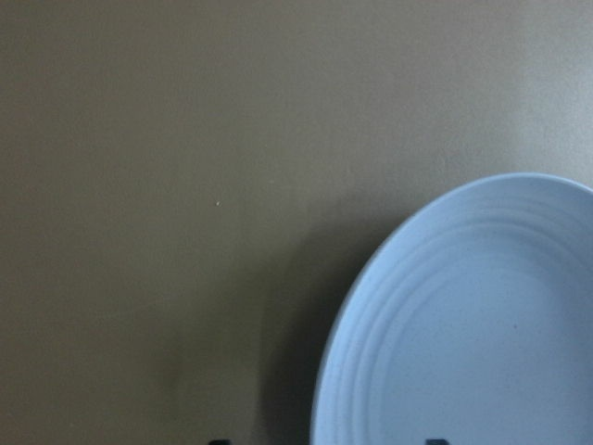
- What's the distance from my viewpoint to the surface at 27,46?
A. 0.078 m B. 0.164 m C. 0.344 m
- B
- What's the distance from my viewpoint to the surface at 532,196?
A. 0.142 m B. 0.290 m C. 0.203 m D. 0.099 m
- C
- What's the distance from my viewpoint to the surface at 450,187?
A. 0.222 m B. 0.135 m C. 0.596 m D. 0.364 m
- A
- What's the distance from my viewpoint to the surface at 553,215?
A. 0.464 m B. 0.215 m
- B
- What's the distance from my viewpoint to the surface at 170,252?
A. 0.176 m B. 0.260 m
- A
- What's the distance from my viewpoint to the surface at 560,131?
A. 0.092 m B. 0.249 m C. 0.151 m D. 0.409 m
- B
